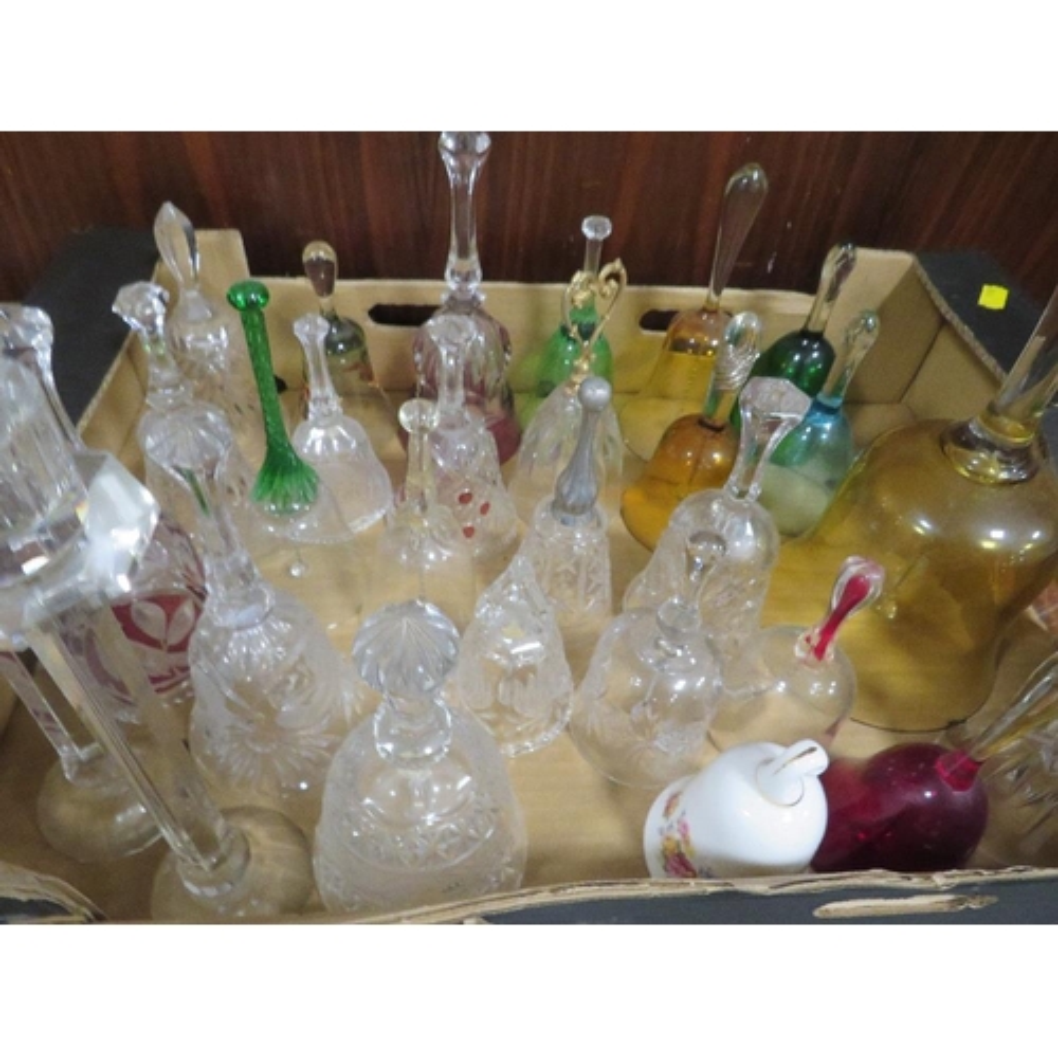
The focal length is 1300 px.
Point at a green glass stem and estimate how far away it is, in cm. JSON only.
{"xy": [280, 451], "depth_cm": 56.3}
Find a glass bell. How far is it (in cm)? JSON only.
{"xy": [259, 673], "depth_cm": 52.2}
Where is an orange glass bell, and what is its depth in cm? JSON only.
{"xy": [695, 329], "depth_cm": 65.2}
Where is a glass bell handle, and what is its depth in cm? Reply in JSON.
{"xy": [735, 225], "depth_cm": 59.7}
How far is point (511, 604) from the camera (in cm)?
53.9
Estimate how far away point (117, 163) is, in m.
0.64
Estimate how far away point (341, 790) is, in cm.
49.1
